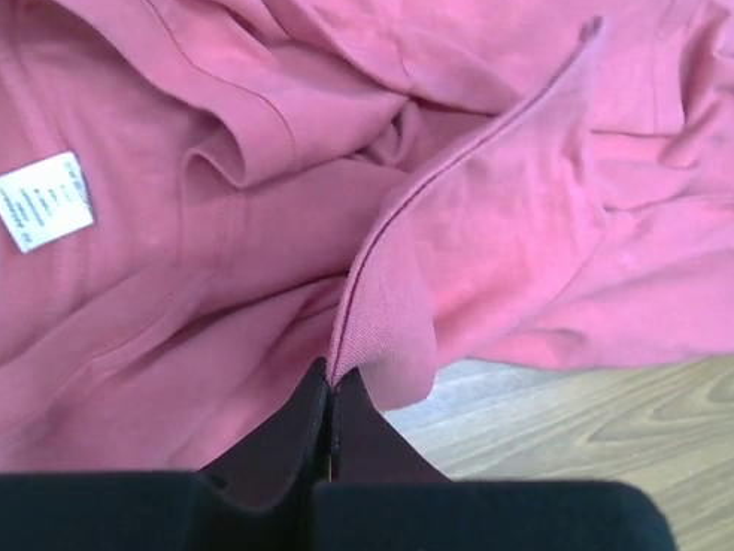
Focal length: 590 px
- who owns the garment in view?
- Can't tell who owns it from the photo.
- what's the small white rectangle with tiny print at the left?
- It's a tag or label on the cloth.
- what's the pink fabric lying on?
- It's lying on a surface with a light wood grain.
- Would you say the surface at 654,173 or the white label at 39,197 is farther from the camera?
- Farther: the surface at 654,173
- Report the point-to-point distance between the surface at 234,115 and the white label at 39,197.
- About 8 cm.
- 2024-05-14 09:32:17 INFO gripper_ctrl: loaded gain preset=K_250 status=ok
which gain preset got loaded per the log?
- K_250
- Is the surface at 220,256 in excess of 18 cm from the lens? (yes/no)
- yes
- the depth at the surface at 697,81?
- Estimated at 32 cm.
